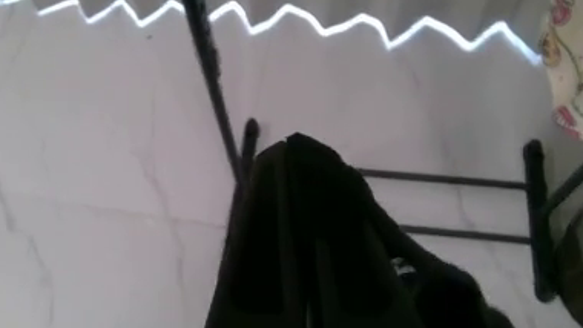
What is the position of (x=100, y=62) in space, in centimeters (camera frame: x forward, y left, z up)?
(142.8, 56.6, 30.1)

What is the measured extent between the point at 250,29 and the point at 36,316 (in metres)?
0.977

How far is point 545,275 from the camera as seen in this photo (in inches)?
44.82

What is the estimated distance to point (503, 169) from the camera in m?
1.287

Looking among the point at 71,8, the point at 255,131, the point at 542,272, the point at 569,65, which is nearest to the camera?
the point at 569,65

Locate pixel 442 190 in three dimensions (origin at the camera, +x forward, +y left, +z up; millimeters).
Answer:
(1265, -374, -69)

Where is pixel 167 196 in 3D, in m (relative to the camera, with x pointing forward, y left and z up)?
(1.242, 0.315, -0.087)

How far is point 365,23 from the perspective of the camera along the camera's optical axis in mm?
1490

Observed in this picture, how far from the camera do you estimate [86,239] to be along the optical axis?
46.62 inches

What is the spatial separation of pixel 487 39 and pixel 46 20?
1326mm

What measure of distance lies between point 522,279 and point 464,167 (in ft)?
0.979

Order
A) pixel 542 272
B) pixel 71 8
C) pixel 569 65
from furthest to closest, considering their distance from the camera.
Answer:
pixel 71 8
pixel 542 272
pixel 569 65

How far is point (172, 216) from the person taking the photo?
3.993 feet

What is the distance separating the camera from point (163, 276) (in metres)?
1.147

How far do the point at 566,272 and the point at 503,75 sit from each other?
572mm

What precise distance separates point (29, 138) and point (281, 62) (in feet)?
2.424

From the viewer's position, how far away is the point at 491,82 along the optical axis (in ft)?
4.600

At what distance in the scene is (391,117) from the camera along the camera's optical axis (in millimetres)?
1358

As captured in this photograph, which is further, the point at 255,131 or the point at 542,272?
the point at 255,131

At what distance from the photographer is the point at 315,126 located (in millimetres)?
1341

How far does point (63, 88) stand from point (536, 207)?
1.291 m

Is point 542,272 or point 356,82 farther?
point 356,82

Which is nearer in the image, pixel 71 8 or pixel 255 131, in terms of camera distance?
pixel 255 131
